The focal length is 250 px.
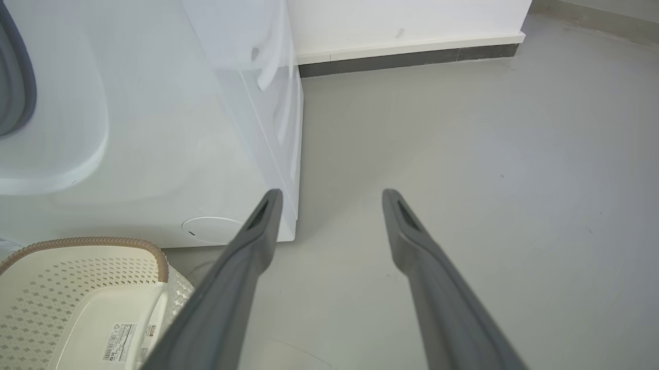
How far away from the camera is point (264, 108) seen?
335 mm

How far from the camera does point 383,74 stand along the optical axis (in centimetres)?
80.7

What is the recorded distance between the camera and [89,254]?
0.379 m

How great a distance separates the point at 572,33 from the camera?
0.843 m

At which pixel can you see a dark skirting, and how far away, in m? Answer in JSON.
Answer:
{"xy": [412, 56], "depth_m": 0.782}

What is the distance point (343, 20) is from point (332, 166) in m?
0.435

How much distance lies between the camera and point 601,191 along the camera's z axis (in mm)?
483

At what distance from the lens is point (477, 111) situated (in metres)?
0.657

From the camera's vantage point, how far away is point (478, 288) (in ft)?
1.338

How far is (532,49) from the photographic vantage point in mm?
805

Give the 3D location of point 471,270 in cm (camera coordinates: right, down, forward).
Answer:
(24.6, 15.1, 42.6)

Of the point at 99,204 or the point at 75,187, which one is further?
the point at 99,204

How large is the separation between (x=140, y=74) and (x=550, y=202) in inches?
26.17

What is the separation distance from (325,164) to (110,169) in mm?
407

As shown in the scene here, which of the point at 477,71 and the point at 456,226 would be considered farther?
the point at 477,71

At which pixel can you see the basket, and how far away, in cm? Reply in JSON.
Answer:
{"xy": [82, 242], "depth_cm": 35.4}

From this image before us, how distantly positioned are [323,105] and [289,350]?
0.607 metres

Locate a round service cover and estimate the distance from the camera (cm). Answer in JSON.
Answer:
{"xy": [210, 228], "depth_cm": 40.5}

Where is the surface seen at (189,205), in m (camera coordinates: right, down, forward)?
(-0.191, 0.033, 0.349)

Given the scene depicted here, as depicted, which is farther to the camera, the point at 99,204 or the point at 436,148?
the point at 436,148
